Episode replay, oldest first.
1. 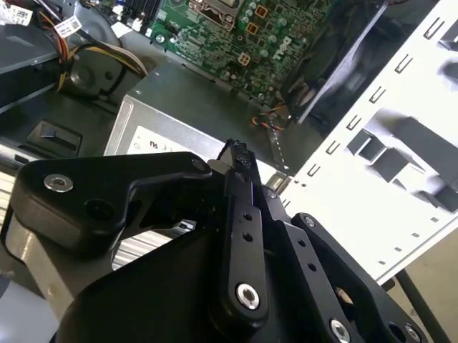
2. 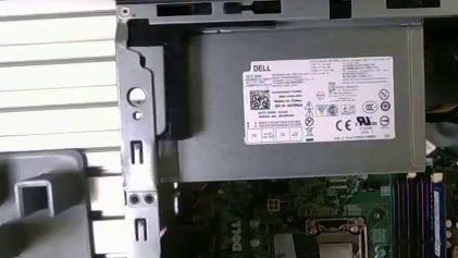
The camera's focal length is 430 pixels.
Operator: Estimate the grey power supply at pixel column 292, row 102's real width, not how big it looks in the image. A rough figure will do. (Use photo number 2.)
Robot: 8 cm
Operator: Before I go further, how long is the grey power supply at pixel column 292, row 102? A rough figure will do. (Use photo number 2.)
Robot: 12 cm
